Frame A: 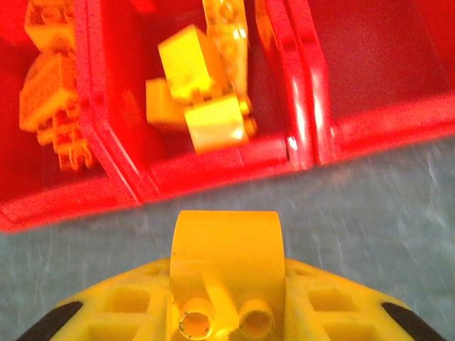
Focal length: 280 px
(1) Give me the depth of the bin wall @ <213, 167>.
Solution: 18.3 cm.
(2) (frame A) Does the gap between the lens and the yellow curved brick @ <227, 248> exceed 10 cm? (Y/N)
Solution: N.
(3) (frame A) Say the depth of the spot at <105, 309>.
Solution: 6.7 cm.
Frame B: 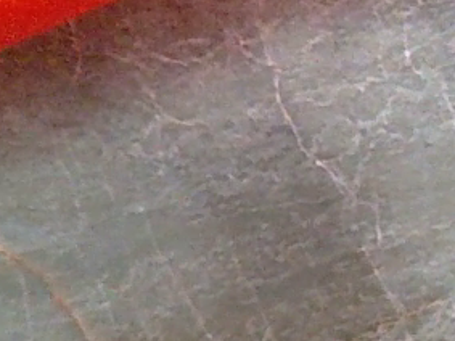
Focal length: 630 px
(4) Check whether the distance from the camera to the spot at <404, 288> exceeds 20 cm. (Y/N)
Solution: N.
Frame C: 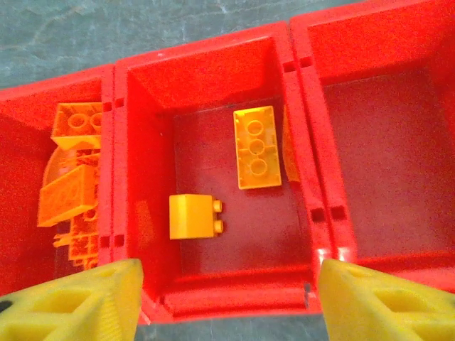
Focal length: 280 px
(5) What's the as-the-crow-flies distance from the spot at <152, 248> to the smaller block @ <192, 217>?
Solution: 3.6 cm.
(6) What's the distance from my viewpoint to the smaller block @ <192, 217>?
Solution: 20.3 cm.
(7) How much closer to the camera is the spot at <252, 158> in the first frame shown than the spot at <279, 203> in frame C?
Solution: 4.2 cm.
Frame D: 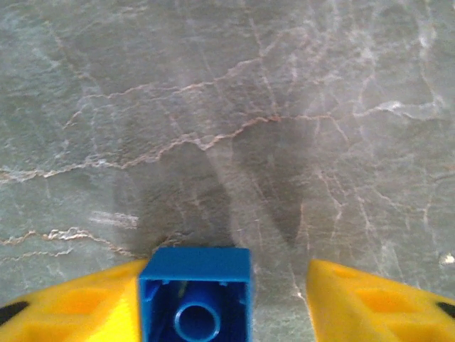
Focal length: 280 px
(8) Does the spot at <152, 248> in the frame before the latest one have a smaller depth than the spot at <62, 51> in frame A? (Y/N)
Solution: Y.
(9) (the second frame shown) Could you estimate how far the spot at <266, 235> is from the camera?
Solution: 9.2 cm.
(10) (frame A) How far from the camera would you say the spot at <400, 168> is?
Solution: 19.7 cm.
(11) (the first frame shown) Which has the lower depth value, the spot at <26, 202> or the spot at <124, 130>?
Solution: The spot at <124, 130>.
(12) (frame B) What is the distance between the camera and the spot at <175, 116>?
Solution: 9.4 cm.
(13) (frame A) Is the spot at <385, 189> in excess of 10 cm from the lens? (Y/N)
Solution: Y.
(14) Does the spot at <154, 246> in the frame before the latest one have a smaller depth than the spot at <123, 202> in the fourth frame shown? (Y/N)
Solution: N.
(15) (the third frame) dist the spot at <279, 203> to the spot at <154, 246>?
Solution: 10.0 cm.
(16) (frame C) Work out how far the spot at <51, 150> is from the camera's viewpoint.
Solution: 26.6 cm.
